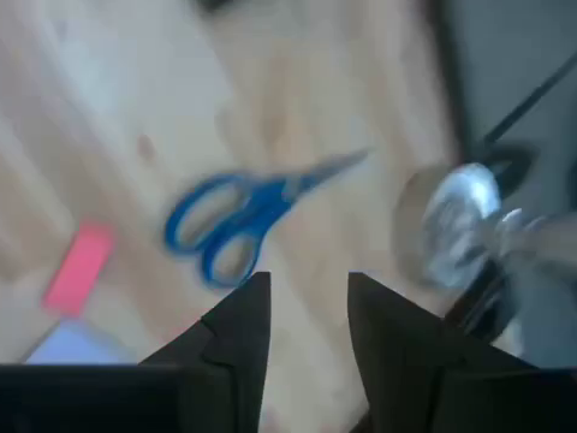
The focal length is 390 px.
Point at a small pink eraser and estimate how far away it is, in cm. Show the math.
Position in the image: (91, 248)
Opposite edges: (59, 311), (102, 225)
Span in the image = sqrt((102 - 59)**2 + (311 - 225)**2) = 96 px
Physical span ~ 5.2 cm
Depth = focal length * physical span / span in the image = 390 * 5.2 / 96 = 21.1 cm
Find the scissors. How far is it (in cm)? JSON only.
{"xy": [269, 196], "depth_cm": 27.9}
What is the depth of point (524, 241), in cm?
33.0
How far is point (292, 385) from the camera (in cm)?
32.5
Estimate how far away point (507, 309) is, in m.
0.49
